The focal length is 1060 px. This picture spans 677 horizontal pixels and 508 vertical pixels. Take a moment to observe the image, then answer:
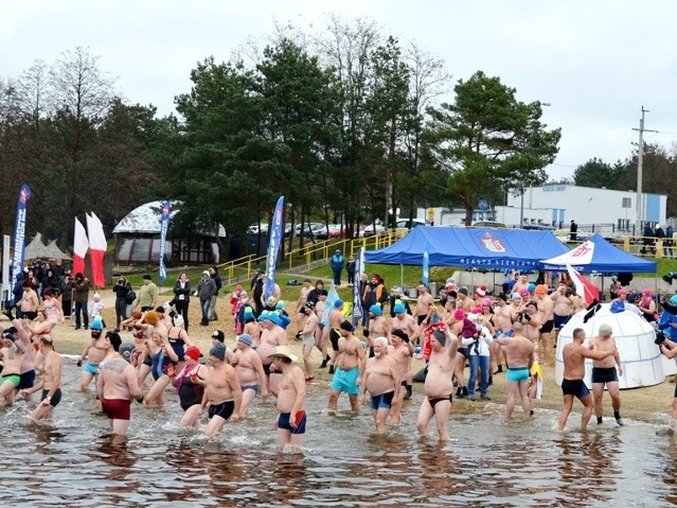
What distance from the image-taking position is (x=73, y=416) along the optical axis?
53.2 ft

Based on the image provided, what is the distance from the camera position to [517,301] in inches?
830

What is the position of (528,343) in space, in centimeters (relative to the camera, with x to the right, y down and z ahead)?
(287, 135, 1601)

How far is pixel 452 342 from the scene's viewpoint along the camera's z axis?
44.8ft

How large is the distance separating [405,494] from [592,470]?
2750 mm

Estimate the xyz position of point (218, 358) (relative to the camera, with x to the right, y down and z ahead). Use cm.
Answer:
(-152, 133, 1347)

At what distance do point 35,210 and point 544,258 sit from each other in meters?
33.5

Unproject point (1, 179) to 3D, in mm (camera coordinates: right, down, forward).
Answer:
(-17274, -3804, 54717)

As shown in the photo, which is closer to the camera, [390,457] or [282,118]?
[390,457]

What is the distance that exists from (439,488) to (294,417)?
206 centimetres

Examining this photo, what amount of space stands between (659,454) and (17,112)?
2068 inches

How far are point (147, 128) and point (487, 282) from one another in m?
45.0

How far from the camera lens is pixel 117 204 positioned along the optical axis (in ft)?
182

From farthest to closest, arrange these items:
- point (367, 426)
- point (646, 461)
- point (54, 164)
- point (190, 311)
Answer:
point (54, 164)
point (190, 311)
point (367, 426)
point (646, 461)

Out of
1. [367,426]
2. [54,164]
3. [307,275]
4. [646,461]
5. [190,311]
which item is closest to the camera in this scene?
[646,461]

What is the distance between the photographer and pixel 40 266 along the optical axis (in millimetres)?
33921

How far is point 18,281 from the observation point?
31074 millimetres

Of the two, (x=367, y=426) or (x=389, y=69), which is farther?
(x=389, y=69)

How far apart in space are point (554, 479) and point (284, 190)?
1516 inches

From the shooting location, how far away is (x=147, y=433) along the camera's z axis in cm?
1471

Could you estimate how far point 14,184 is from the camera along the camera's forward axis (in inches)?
2171

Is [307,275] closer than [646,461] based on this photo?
No

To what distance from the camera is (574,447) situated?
1413cm
